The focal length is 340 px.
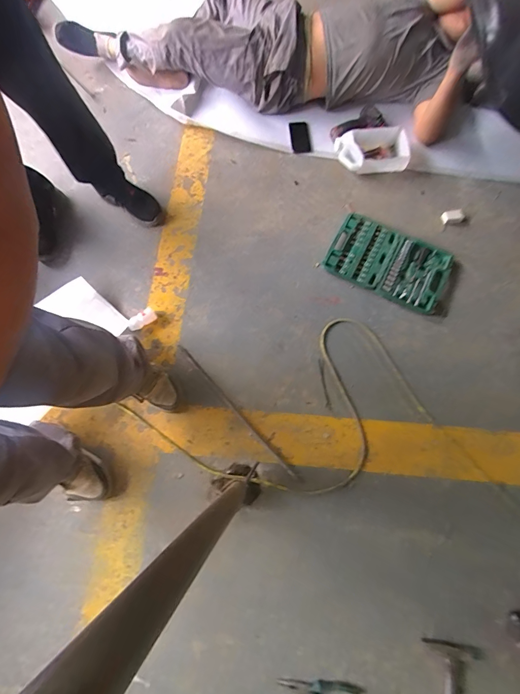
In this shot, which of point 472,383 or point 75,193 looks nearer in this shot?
point 472,383

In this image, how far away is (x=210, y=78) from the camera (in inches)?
48.07

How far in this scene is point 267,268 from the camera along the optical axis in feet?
3.682

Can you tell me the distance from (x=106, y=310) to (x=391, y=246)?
3.131 ft

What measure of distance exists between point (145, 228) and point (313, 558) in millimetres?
1134

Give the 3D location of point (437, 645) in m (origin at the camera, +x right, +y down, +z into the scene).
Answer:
(0.420, 0.707, 0.812)

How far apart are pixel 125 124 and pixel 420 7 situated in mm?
1151

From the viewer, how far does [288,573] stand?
872 mm

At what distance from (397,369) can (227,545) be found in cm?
69.7

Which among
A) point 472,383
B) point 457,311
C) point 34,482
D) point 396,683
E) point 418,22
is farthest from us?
point 418,22

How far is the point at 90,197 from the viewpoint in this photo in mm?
1140

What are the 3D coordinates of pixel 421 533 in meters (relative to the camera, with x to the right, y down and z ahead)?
(0.429, 0.496, 0.903)

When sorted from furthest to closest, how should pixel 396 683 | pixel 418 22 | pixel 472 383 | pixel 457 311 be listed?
1. pixel 418 22
2. pixel 457 311
3. pixel 472 383
4. pixel 396 683

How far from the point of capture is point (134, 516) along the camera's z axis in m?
0.915

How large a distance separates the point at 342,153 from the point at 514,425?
3.485ft

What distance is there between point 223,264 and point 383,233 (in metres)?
0.556

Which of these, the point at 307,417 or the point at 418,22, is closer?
the point at 307,417

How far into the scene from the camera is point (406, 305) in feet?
3.525

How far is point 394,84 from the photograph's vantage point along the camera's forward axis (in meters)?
1.272

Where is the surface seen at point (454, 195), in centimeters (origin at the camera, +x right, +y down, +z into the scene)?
(69.1, -54.1, 119.1)

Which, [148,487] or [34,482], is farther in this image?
[148,487]

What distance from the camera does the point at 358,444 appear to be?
0.968 m

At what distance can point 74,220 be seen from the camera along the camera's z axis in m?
1.150
